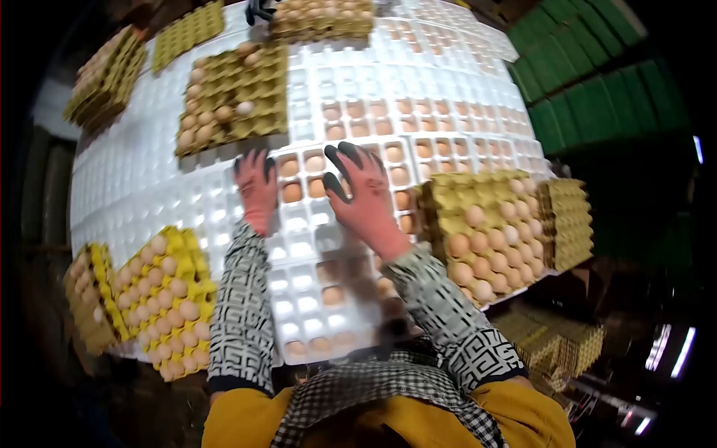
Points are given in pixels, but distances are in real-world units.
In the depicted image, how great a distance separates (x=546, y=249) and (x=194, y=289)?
3.118 ft

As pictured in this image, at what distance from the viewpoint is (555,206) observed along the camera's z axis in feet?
1.702

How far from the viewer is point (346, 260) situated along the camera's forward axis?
49.3cm

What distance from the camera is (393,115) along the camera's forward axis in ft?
1.667

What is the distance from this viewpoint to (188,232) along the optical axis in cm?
39.1

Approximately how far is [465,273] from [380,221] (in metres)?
0.210

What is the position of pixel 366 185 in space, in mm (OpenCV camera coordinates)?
(6, -56, 281)

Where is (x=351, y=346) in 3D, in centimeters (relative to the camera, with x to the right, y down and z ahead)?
(-2.2, 26.3, 47.4)

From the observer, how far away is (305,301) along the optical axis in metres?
0.518

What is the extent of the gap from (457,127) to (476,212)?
0.290 m

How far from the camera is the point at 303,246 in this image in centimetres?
48.4

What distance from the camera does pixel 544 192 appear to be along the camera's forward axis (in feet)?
1.782

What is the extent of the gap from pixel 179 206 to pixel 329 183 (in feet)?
1.373

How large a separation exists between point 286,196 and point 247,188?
0.385 feet

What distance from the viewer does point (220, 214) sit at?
0.431 m

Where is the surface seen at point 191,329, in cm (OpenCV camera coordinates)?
(-33.7, 19.7, 33.0)

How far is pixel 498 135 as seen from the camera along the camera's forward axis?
56.7cm

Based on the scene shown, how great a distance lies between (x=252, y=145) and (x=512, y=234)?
0.593 m
